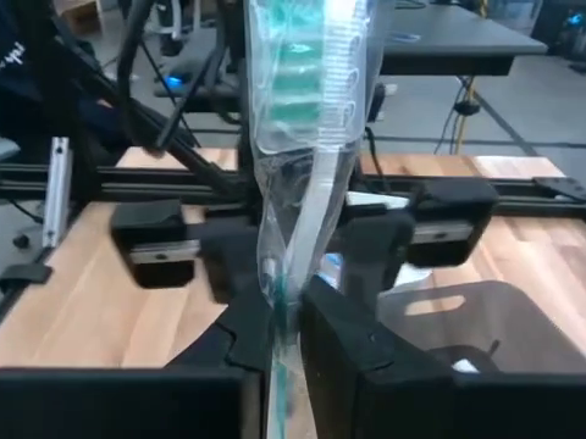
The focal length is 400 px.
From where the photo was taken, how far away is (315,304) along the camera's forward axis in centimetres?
8.6

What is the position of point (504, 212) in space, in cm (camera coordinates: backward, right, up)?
(-59.7, 30.0, 0.9)

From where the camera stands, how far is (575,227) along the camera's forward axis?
583 millimetres

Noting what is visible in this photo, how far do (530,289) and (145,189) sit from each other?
1.732ft

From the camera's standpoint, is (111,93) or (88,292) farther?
(111,93)

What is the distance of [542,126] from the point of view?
9.864 ft

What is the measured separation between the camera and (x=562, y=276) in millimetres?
503

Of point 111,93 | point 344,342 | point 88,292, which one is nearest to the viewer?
point 344,342

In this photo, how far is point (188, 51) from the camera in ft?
3.131

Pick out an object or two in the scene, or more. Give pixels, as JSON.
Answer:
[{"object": "clear packet", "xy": [293, 145]}]

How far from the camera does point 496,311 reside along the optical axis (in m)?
0.382

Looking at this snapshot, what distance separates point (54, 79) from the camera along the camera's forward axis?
1.531 ft

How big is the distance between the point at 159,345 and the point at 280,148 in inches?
13.67

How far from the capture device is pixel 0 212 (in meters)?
1.824

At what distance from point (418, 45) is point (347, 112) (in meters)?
0.810

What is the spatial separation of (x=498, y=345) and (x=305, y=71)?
381 millimetres

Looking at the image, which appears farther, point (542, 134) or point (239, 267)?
point (542, 134)

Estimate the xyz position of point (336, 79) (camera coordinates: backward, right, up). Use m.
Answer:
(-0.101, 0.011, 0.035)
